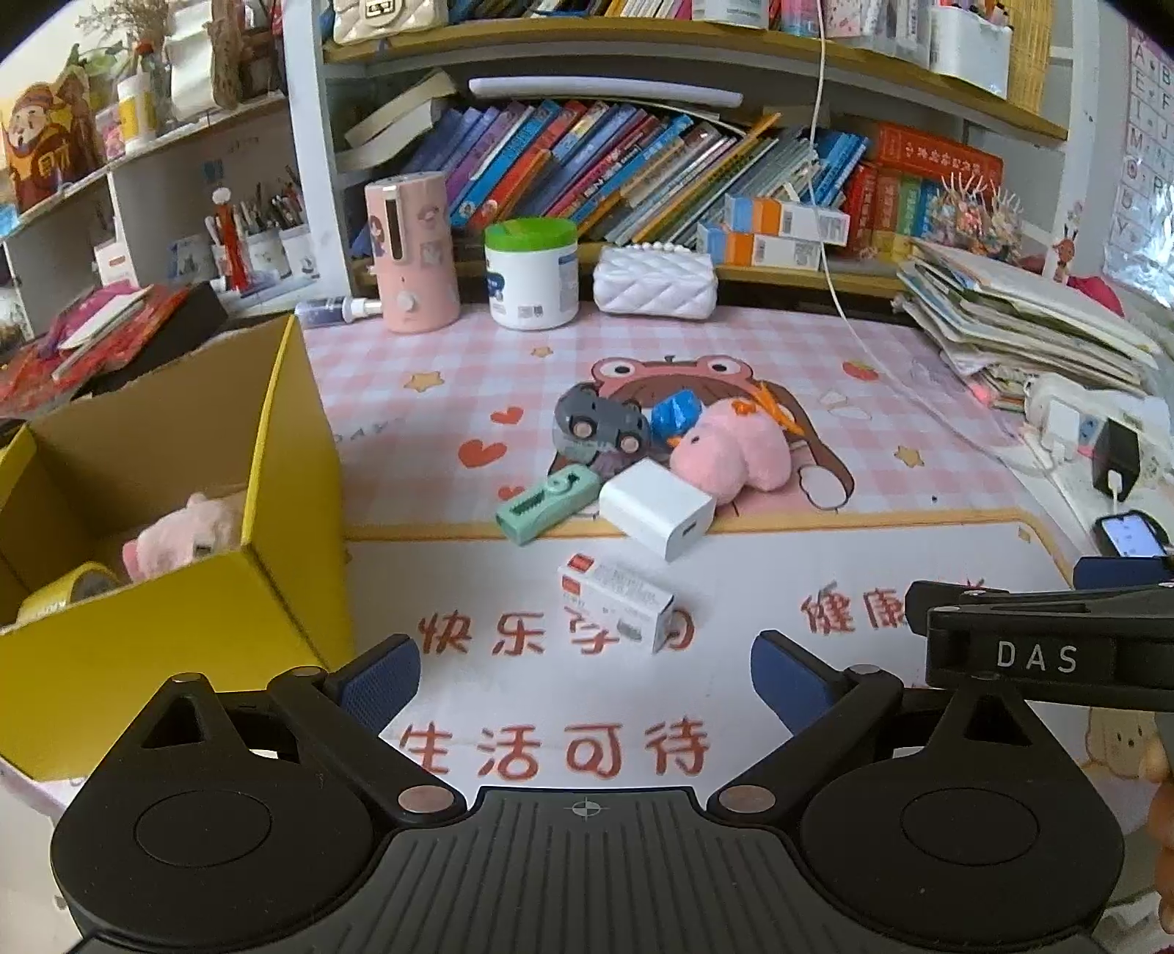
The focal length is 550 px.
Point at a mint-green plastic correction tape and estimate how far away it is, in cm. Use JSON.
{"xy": [547, 505], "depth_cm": 31.2}
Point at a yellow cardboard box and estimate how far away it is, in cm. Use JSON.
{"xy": [183, 610], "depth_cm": 14.5}
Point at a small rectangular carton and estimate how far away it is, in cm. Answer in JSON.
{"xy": [616, 600], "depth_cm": 24.6}
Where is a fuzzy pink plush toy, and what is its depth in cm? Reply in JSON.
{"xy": [730, 450], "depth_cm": 31.2}
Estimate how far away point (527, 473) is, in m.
0.359
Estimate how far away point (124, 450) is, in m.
0.280
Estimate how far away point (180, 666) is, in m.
0.157
